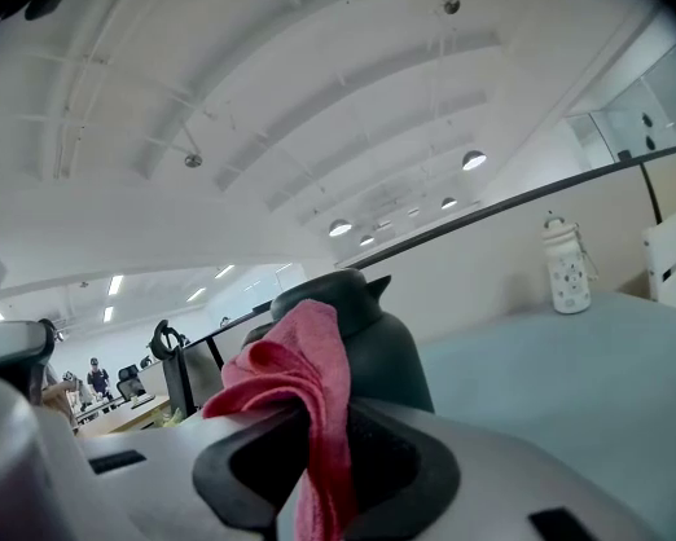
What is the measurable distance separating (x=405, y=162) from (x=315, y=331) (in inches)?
214.46

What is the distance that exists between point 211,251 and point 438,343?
11.043 ft

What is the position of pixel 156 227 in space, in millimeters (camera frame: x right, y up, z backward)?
(-2435, 670, -2046)

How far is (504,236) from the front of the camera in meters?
0.376

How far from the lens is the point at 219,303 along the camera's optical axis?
592.3 centimetres

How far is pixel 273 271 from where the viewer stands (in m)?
5.508

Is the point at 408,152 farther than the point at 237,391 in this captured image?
Yes

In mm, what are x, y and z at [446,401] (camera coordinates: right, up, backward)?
(158, -183, -219)

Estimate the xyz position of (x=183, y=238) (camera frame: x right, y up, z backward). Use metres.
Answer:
(-2.256, 0.531, -2.413)

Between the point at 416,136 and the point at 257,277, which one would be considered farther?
the point at 257,277

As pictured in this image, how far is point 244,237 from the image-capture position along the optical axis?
11.718 feet

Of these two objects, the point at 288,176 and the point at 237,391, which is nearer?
the point at 237,391

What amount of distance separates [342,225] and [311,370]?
4.072 meters

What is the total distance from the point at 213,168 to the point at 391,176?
3.966 metres

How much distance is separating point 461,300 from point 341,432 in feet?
1.461

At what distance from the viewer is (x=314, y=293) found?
0.138 meters

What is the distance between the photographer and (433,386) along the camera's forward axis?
26.8 cm

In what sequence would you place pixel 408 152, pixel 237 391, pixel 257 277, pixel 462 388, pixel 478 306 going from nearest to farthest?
pixel 237 391 → pixel 462 388 → pixel 478 306 → pixel 408 152 → pixel 257 277

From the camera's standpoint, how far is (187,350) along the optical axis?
2.718 feet

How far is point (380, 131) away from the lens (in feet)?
11.690

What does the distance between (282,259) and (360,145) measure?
306.6 centimetres

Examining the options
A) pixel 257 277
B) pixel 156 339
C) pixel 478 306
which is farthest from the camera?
pixel 257 277

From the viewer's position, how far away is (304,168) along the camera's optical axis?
3886mm
